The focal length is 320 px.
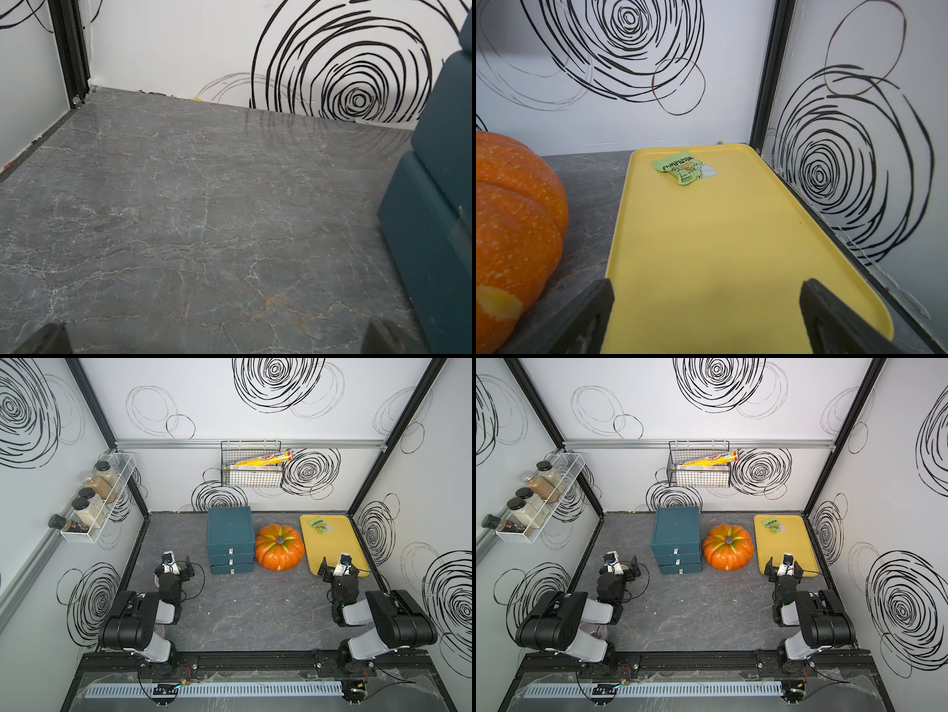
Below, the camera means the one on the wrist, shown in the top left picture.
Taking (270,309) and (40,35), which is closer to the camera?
(270,309)

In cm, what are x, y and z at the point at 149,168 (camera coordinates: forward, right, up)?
(33.2, -9.3, 0.9)

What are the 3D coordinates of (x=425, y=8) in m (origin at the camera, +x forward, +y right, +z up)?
(0.419, 0.246, 0.206)

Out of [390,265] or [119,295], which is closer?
[119,295]

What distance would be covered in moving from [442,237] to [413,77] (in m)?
0.33

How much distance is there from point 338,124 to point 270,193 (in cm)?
18.4

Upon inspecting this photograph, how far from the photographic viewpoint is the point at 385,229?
29.0 cm

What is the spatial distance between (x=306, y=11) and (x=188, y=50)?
178 mm

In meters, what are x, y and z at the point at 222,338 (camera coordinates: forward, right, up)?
(0.213, -0.010, -0.097)

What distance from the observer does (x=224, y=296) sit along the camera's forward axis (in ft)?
0.77

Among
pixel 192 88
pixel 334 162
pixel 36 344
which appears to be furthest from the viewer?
pixel 192 88

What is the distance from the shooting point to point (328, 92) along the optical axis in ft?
1.59

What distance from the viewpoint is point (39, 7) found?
15.41 inches

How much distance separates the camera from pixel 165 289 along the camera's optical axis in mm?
233

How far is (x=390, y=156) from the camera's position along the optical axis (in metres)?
0.40

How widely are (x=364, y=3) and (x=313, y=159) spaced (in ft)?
0.71

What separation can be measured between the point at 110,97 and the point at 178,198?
0.742 ft

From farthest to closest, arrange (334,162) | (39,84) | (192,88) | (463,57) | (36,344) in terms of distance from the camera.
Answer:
(192,88) > (39,84) > (334,162) > (463,57) > (36,344)

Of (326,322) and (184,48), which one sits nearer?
(326,322)

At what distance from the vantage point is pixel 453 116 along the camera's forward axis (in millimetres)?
212

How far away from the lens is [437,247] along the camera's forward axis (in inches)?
8.60

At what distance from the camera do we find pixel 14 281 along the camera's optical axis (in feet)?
0.73

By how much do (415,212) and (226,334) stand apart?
0.16 m
